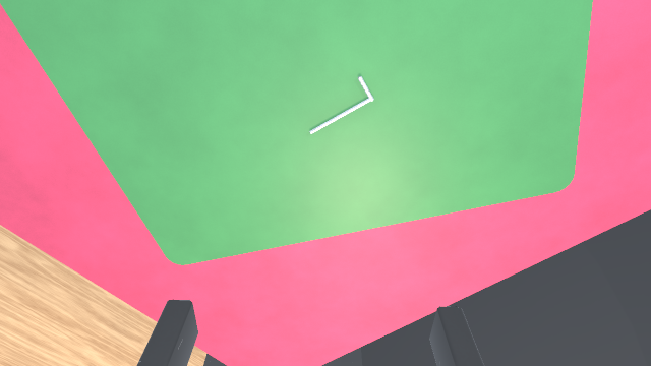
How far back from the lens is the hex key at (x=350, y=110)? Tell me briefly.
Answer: Estimated at 29.0 cm.
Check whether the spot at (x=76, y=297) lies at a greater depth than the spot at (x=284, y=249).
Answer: Yes
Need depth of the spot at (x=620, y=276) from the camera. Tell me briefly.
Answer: 55.8 cm.
